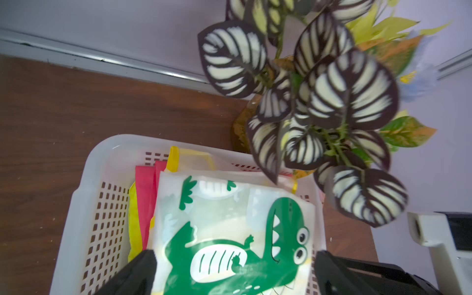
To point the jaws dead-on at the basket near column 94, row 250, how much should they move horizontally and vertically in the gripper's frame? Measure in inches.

To line the gripper up with the basket near column 94, row 250 in its own frame, it should move 5.7 inches left and 2.5 inches down.

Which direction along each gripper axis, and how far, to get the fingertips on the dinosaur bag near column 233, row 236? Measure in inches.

The TCP reaches the dinosaur bag near column 233, row 236 after a tool-frame translation of 0.1 inches left, 3.1 inches down and 3.0 inches forward.

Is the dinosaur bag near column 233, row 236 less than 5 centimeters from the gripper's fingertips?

No.

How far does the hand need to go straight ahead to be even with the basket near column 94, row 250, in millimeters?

In the pointing direction, the distance still to close between the jaws and the basket near column 94, row 250 is 49 millimeters.

